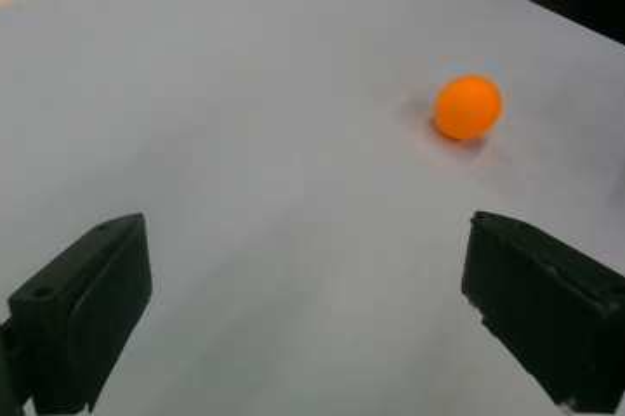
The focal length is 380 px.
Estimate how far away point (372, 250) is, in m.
0.20
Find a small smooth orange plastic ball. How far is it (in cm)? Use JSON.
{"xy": [467, 106], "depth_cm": 22.8}
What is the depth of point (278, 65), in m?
0.28
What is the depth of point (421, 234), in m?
0.21
